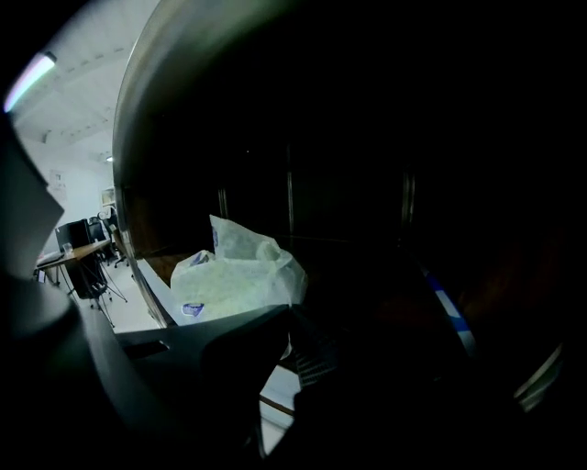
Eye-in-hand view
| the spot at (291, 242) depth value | 43.2 centimeters |
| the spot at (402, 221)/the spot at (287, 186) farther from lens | the spot at (287, 186) |
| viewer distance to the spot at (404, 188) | 29.1 centimeters |
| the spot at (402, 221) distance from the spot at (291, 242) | 32.3 centimeters |
